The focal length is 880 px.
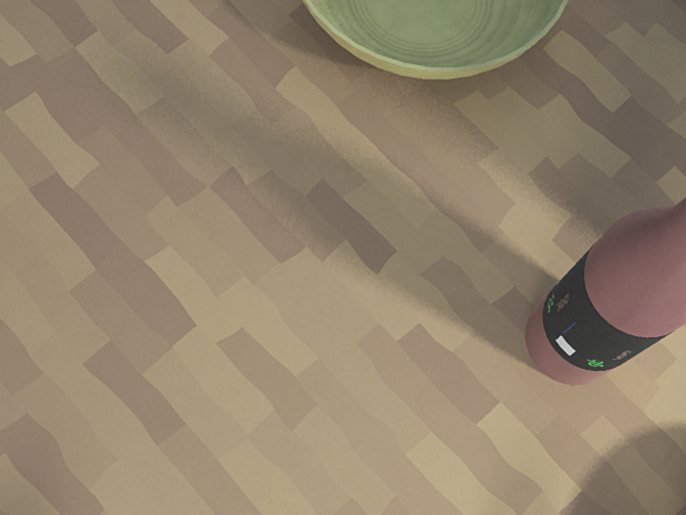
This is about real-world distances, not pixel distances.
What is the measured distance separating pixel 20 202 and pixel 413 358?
0.265 metres

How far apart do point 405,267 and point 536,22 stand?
7.57 inches

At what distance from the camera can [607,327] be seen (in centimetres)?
44.0

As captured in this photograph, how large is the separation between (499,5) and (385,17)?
0.083 metres

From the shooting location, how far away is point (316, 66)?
0.608 metres

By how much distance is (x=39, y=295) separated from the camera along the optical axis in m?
0.539

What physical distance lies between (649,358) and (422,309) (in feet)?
0.488

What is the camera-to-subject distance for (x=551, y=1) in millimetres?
591

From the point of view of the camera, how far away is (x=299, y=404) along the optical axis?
52.6 centimetres

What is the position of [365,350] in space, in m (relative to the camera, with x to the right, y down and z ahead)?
(0.014, 0.058, 0.540)

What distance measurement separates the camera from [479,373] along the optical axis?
54.0cm

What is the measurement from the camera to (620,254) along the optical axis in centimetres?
40.8

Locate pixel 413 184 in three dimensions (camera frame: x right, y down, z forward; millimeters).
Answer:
(47, -49, 582)

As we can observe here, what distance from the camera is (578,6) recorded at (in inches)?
25.27

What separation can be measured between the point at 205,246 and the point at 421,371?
0.156 m

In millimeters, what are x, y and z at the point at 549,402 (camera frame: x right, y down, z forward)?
(128, 89, 537)

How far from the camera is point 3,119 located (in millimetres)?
578
